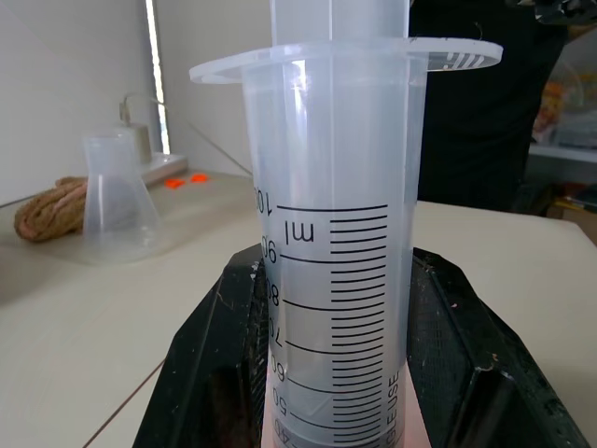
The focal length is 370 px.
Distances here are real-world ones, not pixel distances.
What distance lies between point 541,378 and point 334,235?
41 mm

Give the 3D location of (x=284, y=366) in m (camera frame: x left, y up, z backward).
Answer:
(0.003, -0.033, -0.085)

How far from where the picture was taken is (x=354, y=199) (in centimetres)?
6.9

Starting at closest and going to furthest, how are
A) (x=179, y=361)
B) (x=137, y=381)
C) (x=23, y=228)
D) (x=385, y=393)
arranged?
1. (x=179, y=361)
2. (x=385, y=393)
3. (x=137, y=381)
4. (x=23, y=228)

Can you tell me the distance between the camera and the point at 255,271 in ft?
0.255

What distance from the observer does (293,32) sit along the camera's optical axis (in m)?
0.072

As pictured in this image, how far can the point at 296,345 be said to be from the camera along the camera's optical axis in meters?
0.081

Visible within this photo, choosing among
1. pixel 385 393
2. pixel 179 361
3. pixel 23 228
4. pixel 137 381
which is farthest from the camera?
pixel 23 228

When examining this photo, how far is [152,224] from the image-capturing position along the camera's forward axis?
41.8cm

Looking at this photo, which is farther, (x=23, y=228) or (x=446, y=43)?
(x=23, y=228)

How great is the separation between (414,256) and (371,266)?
0.046 ft

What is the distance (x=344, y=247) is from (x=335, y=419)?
0.042m

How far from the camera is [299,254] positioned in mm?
73

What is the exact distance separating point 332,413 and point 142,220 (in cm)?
37.2

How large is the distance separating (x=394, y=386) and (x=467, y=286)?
3.2 centimetres

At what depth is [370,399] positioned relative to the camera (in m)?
0.083

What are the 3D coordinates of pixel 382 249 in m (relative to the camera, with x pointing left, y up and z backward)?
(-0.017, -0.005, -0.072)

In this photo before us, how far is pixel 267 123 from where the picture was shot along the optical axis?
71 mm

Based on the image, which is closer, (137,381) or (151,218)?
(137,381)

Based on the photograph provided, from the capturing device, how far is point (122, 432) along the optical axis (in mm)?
217

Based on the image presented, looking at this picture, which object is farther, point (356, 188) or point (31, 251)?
point (31, 251)

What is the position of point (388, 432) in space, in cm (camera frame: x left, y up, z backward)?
(-2.2, -5.0, -8.8)

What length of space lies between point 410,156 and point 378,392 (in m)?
0.053
